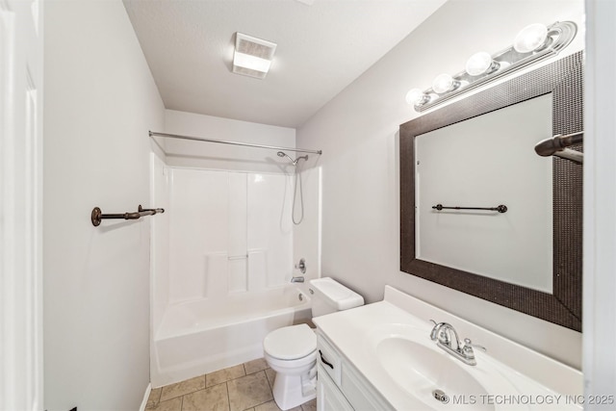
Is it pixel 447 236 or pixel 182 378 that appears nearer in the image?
pixel 447 236

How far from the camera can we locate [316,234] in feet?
7.75

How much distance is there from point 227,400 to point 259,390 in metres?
0.24

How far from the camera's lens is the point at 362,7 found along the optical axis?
1.16 meters

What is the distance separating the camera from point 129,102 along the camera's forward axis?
1.29 meters

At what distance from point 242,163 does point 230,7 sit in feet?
5.63

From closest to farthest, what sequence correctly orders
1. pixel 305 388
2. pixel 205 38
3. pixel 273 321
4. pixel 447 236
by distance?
pixel 447 236, pixel 205 38, pixel 305 388, pixel 273 321

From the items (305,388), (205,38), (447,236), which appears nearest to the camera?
(447,236)

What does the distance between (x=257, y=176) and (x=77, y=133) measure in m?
2.05

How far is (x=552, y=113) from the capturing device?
78 cm

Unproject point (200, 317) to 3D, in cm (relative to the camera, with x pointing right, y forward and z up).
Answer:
(-117, 242, -122)

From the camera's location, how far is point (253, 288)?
9.00ft

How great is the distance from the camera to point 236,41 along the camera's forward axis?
4.55 ft

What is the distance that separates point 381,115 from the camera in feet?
5.03

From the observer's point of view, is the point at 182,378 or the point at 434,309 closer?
the point at 434,309

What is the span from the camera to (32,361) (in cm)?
38

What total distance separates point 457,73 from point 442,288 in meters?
1.07

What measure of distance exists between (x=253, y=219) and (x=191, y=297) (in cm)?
109

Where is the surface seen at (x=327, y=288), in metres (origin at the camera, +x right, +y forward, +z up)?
(0.16, 1.82, -0.68)

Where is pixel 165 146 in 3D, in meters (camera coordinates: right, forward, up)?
(-1.52, 2.36, 0.63)

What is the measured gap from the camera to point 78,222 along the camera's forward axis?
774mm

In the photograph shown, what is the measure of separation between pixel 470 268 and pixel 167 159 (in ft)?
9.14

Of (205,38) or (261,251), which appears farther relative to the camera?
(261,251)
